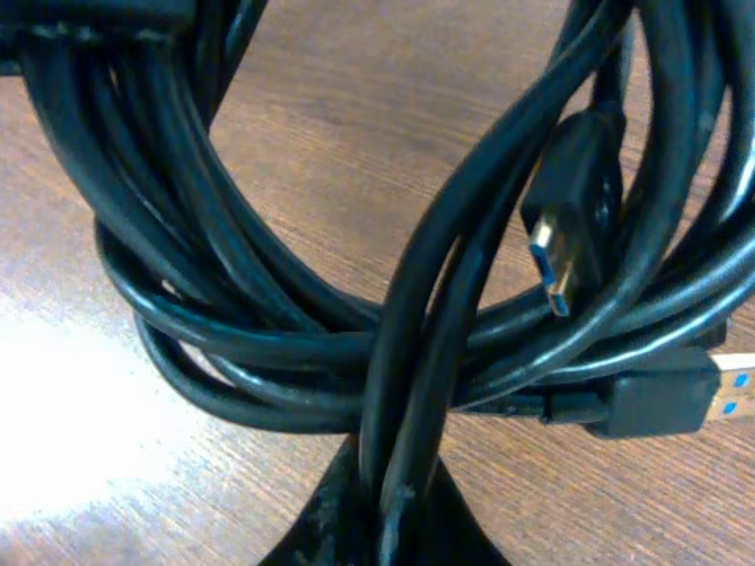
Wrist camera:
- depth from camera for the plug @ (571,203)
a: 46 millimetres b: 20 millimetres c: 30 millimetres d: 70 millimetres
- d
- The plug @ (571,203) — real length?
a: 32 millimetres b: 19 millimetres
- a
